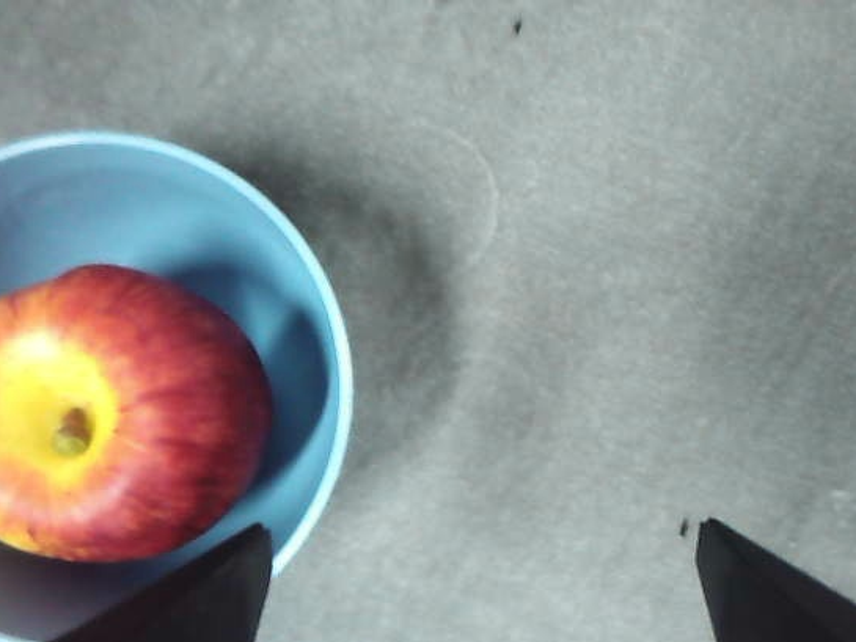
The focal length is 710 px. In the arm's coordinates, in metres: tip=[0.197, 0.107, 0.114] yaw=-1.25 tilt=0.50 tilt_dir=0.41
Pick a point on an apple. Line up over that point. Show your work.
Apple: at (121, 391)
Going straight down, the gripper lands at: (499, 509)
Error right in the image ≈ -0.079 m
Error up in the image ≈ 0.028 m
Image right, in the arm's axes = (cos(yaw), sin(yaw)) = (cos(-1.25), sin(-1.25)) = (0.315, -0.949)
Image up, in the arm's axes = (-sin(yaw), cos(yaw)) = (0.949, 0.315)
Move = error right × image right + error up × image up = -0.079 × (0.315, -0.949) + 0.028 × (0.949, 0.315) = (0.002, 0.084) m
Target = tip + move = (0.197, 0.107) + (0.002, 0.084) = (0.199, 0.191) m
Distance to move = √(0.002² + 0.084²) = 0.084 m
Lined up to begin with (within 0.02 m)? 0.084 ≥ 0.02, so no
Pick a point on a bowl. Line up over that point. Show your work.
Bowl: at (62, 200)
Going straight down, the gripper lands at: (499, 509)
Error right in the image ≈ -0.115 m
Error up in the image ≈ 0.081 m
Image right, in the arm's axes = (cos(yaw), sin(yaw)) = (cos(-1.25), sin(-1.25)) = (0.315, -0.949)
Image up, in the arm's axes = (-sin(yaw), cos(yaw)) = (0.949, 0.315)
Move = error right × image right + error up × image up = -0.115 × (0.315, -0.949) + 0.081 × (0.949, 0.315) = (0.041, 0.135) m
Target = tip + move = (0.197, 0.107) + (0.041, 0.135) = (0.238, 0.242) m
Distance to move = √(0.041² + 0.135²) = 0.141 m
Lined up to begin with (within 0.02 m)? 0.141 ≥ 0.02, so no
